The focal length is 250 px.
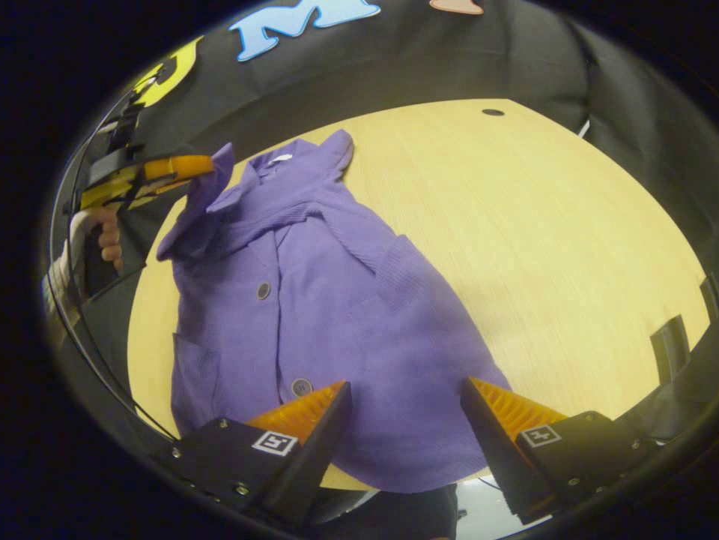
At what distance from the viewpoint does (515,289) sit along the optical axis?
0.178 m

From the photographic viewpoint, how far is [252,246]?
1.019 ft

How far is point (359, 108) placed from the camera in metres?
0.501

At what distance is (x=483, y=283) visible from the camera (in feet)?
0.634

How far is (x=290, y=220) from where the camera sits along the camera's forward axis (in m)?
0.306

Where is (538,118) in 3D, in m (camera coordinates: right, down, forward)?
(0.406, -0.432, 0.343)

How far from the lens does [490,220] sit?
0.229m

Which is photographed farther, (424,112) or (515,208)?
(424,112)

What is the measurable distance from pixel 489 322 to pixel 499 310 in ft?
0.051

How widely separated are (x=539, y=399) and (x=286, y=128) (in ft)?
2.510

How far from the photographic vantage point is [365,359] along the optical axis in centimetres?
18.5

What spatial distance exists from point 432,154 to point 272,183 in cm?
27.6

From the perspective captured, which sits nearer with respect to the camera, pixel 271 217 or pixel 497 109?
pixel 271 217

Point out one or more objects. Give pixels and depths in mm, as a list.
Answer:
- light wooden table [557, 225]: 196 mm
- purple buttoned cardigan [340, 315]: 218 mm

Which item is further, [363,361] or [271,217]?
[271,217]

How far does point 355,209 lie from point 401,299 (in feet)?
0.444

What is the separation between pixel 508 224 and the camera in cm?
21.7

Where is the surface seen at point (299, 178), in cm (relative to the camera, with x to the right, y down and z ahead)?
(-10.0, -16.4, 35.0)
